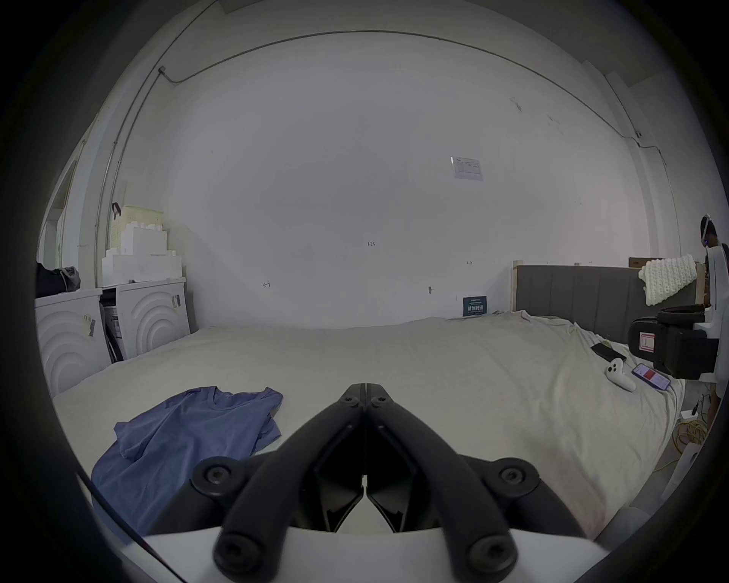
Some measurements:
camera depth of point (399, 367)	64.3 centimeters
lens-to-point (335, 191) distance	116.9 centimeters
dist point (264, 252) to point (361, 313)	69.2 centimeters
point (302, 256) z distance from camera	120.6 centimeters
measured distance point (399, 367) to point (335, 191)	101.9 centimeters
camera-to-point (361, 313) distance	124.3 centimeters
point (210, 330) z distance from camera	103.3 centimeters
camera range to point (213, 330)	104.4 centimeters
